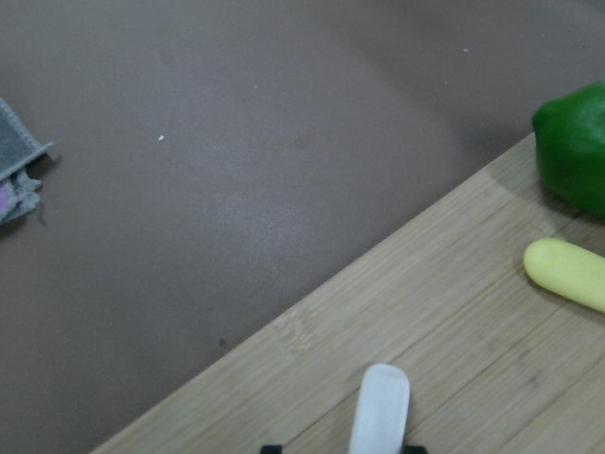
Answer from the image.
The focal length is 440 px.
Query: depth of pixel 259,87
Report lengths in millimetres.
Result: 262 mm
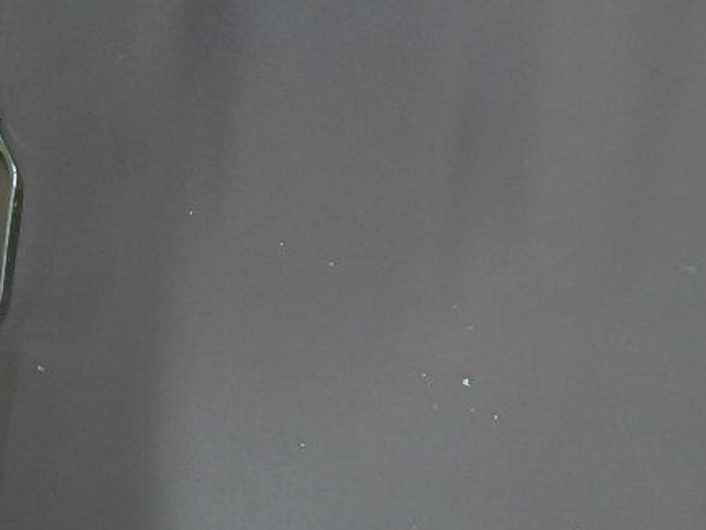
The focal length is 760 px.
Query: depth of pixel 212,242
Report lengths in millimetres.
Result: 310 mm
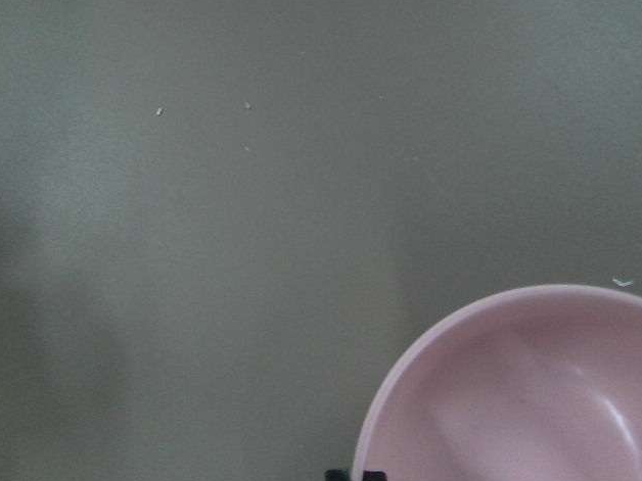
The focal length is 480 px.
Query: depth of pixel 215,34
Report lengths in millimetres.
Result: 255 mm
